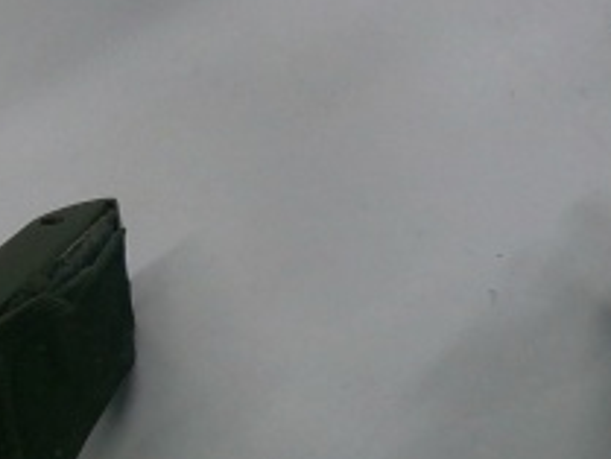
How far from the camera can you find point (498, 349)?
9.9 centimetres

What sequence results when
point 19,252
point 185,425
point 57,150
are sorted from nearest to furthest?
point 19,252, point 185,425, point 57,150

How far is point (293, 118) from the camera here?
4.74 inches

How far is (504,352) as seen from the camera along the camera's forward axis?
0.324 feet

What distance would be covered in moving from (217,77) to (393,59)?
3.5 cm

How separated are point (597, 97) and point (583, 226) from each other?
2.9 cm

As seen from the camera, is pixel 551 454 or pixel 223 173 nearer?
pixel 551 454

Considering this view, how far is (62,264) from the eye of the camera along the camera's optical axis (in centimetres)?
7.4

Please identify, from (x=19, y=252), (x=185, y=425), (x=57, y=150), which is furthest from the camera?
(x=57, y=150)

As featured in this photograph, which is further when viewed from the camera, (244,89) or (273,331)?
(244,89)

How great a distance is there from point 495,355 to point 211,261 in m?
0.049

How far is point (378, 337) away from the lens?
3.95 inches

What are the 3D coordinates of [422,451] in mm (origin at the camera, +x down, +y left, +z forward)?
(33, -17, 92)

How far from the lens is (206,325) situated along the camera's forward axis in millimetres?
103

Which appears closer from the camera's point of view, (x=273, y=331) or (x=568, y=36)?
(x=273, y=331)

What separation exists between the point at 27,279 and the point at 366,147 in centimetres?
6.6

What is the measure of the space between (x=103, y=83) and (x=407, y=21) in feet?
0.203

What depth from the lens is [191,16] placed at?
133 millimetres

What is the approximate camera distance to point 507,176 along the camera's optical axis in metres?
0.113

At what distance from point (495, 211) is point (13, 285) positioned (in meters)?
0.077

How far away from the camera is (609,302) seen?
0.334ft

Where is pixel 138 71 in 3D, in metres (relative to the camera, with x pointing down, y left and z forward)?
(-0.031, 0.032, 0.127)

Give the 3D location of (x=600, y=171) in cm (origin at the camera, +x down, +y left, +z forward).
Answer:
(-1.1, -5.4, 11.3)
